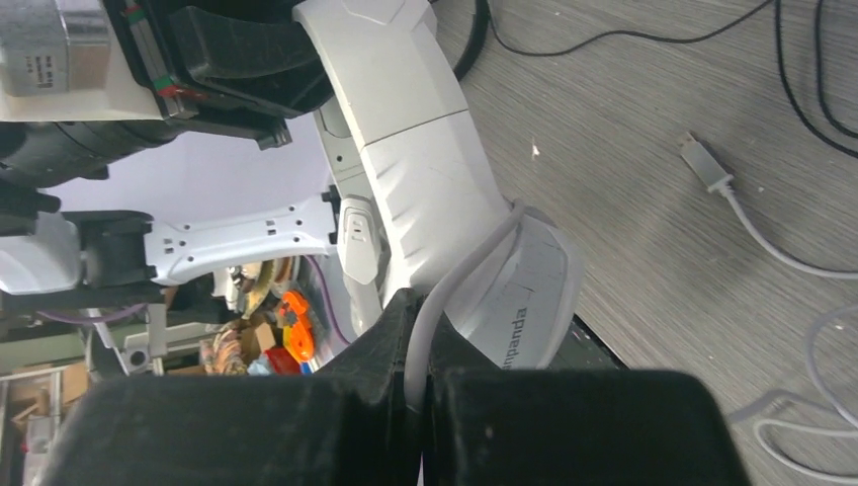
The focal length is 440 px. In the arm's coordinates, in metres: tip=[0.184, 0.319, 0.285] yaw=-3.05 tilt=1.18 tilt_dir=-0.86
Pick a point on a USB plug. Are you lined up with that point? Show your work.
USB plug: at (702, 162)
Spot straight below the gripper: (731, 269)
Gap right in the image: about -0.016 m
Gap up in the image: about 0.077 m
Image right, in the arm's axes = (cos(yaw), sin(yaw)) = (cos(-3.05), sin(-3.05)) = (-0.996, -0.091)
Image up, in the arm's axes = (-sin(yaw), cos(yaw)) = (0.091, -0.996)
Move = gap right * image right + gap up * image up = -0.016 * (-0.996, -0.091) + 0.077 * (0.091, -0.996) = (0.023, -0.075) m
New position = tip + move = (0.184, 0.319) + (0.023, -0.075) = (0.207, 0.244) m
Distance to move = sqrt(0.023^2 + (-0.075)^2) = 0.078 m
Lined up (within 0.02 m)? 0.078 >= 0.02, so no
